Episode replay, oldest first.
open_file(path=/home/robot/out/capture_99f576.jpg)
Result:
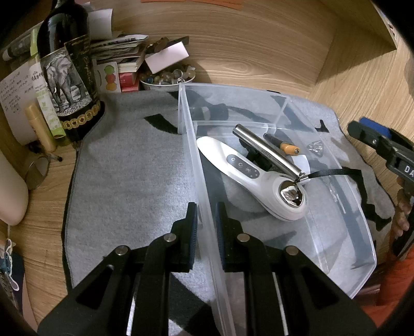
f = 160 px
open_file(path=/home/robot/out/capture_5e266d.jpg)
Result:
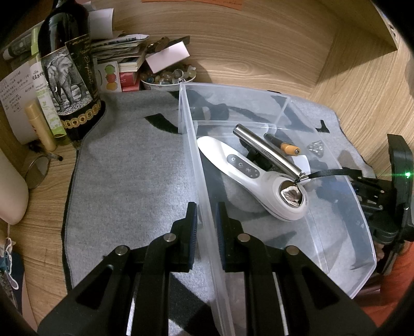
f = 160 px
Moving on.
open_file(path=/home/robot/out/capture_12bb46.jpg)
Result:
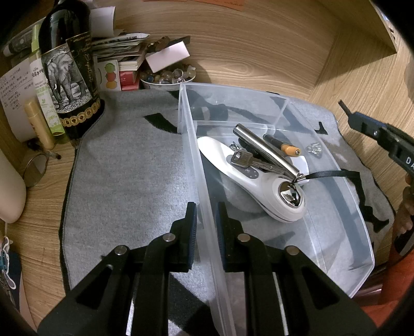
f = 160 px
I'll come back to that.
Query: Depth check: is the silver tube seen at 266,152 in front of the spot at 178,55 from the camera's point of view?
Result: yes
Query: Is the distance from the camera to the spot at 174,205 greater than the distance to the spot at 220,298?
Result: yes
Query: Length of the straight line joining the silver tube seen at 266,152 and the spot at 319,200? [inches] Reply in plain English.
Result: The distance separating the silver tube seen at 266,152 and the spot at 319,200 is roughly 4.8 inches.
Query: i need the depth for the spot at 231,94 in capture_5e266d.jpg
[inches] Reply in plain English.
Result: From the lens, the spot at 231,94 in capture_5e266d.jpg is about 7.2 inches away.
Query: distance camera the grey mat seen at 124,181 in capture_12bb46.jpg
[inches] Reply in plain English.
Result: In camera coordinates, the grey mat seen at 124,181 in capture_12bb46.jpg has a depth of 6.4 inches.
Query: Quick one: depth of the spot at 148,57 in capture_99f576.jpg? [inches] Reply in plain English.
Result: The distance between the lens and the spot at 148,57 in capture_99f576.jpg is 8.2 inches.
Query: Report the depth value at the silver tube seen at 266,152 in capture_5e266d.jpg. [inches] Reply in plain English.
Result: The estimated depth of the silver tube seen at 266,152 in capture_5e266d.jpg from the camera is 6.8 inches.
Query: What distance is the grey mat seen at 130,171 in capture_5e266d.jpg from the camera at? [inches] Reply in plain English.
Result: The grey mat seen at 130,171 in capture_5e266d.jpg has a depth from the camera of 6.8 inches.
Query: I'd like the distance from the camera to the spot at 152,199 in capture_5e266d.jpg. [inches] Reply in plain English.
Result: The spot at 152,199 in capture_5e266d.jpg has a depth from the camera of 6.2 inches.
